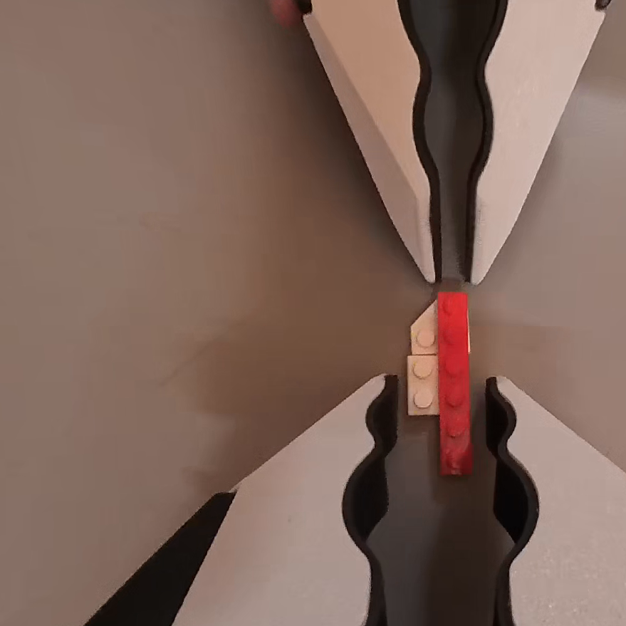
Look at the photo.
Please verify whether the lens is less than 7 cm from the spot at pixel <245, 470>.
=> no
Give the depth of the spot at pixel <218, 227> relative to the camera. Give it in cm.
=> I'd say 18.0 cm.
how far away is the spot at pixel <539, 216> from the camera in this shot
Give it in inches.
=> It's about 6.5 in away.
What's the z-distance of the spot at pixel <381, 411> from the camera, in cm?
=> Maybe 12.0 cm.
